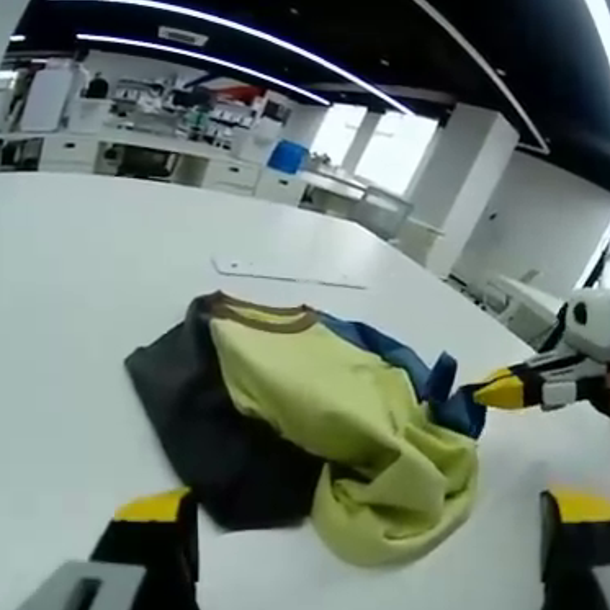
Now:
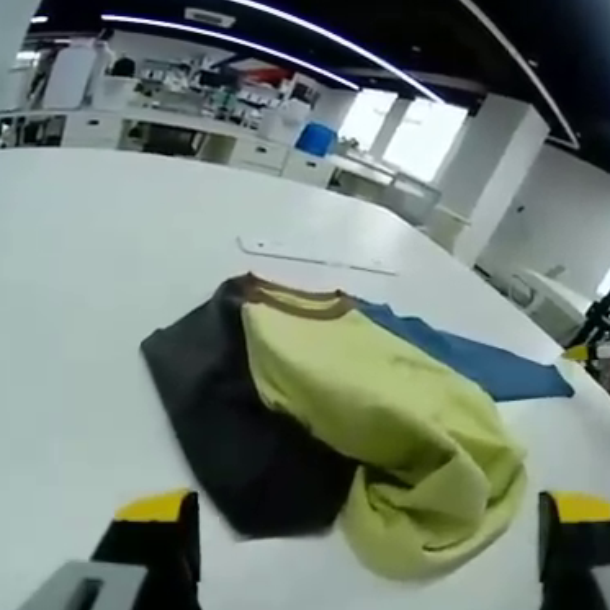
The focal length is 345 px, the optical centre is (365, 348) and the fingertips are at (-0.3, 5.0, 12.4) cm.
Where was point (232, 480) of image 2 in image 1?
[213, 480]
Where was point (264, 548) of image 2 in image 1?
[243, 539]
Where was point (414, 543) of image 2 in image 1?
[377, 534]
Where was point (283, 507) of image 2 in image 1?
[260, 503]
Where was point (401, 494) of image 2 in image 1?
[360, 488]
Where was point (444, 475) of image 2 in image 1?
[398, 470]
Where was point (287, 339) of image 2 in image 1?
[255, 351]
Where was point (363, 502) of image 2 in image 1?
[329, 497]
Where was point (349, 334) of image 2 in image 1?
[312, 345]
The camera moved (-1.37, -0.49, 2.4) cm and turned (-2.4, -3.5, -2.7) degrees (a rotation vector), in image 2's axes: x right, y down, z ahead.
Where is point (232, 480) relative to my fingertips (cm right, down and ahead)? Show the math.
In image 1: (213, 480)
Lens distortion: too large to triangulate
Depth by eye ≈ 17.7 cm
Right of the camera ≈ -7.6 cm
Down from the camera ≈ 7.6 cm
From the fingertips = (right, down, depth) - fingertips = (-7.6, 7.6, 17.7) - (-0.3, 5.0, 12.4) = (-7.3, 2.6, 5.3) cm
Between the fingers? no
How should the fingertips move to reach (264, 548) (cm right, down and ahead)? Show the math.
In image 1: (243, 539)
Lens distortion: large, but it mostly cancels out here
Without the rotation = (243, 539) rotated by (2.4, 3.5, 2.7) degrees = (260, 512)
Shift in y = 512 - 548 = -36 px
Pixels from centre = 512 - 348 = 164 px
Depth = (focal length · move down - pixels from centre · move ahead) / shift = (345 · (-0.49) - 164 · 2.4) / (-36) = (-169.05 - 393.6) / (-36) = -562.65 / (-36) = 15.6 cm
Right of the camera ≈ -5.4 cm
Down from the camera ≈ 10.7 cm
From the fingertips = (right, down, depth) - fingertips = (-5.4, 10.7, 15.6) - (-0.3, 5.0, 12.4) = (-5.1, 5.7, 3.2) cm
Between the fingers? no
